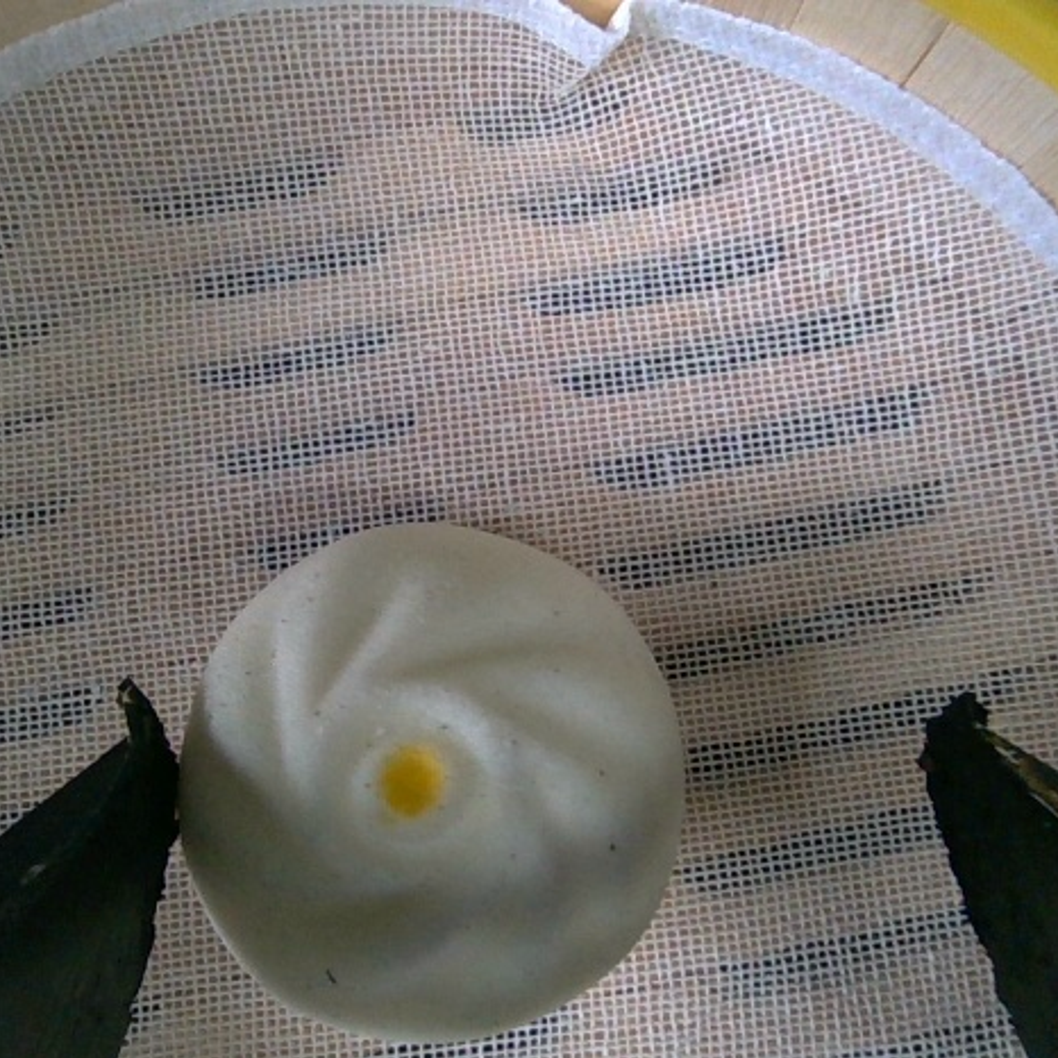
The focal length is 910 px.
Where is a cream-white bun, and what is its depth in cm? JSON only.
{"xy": [434, 770], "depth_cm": 8.4}
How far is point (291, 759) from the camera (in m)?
0.086
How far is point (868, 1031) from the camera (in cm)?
11.2
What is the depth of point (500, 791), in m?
0.084
